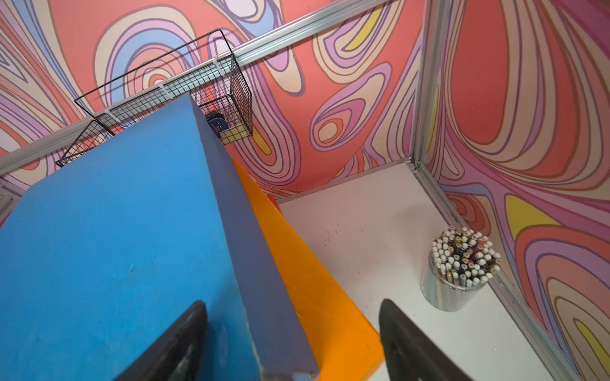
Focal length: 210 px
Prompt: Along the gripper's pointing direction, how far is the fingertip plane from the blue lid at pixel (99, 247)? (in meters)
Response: Close to 0.060 meters.

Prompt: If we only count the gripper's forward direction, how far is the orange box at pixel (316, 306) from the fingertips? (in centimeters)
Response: About 7.1 centimeters along the axis.

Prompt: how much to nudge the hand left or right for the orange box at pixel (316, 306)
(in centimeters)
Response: Roughly 1.8 centimeters right for the orange box at pixel (316, 306).

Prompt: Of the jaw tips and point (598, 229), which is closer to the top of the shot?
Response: Point (598, 229) is nearer the top of the shot than the jaw tips.

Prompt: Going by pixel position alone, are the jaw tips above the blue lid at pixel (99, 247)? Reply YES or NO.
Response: NO.

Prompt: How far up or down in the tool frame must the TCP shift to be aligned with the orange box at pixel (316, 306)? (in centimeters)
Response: The up/down move of the end effector in its own frame that lines it up with the orange box at pixel (316, 306) is 9.3 centimeters down.

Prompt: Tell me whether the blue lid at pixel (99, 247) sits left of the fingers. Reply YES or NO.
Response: YES.

